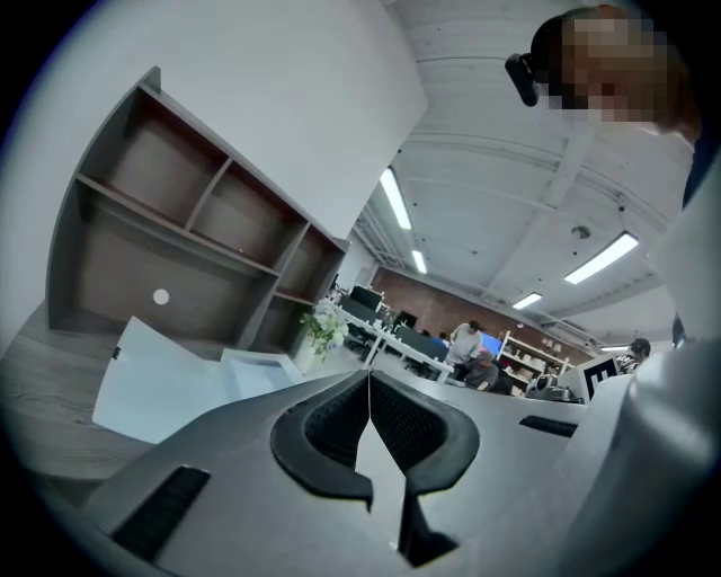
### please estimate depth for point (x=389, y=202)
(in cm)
291.0 centimetres

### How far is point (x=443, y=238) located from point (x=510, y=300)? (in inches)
103.8 inches

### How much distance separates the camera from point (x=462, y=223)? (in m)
2.453 metres

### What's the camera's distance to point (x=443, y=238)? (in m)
3.139 metres

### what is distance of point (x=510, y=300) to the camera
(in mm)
3622 millimetres

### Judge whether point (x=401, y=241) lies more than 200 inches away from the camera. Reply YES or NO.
NO

